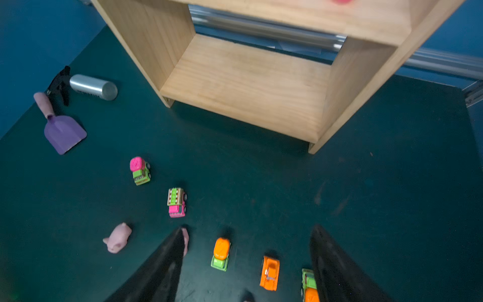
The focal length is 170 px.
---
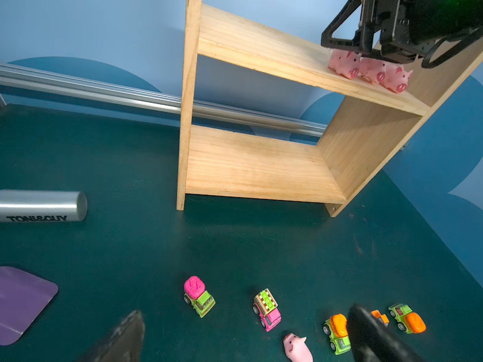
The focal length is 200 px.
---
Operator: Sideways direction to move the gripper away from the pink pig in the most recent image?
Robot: left
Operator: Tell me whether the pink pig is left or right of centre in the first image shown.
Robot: left
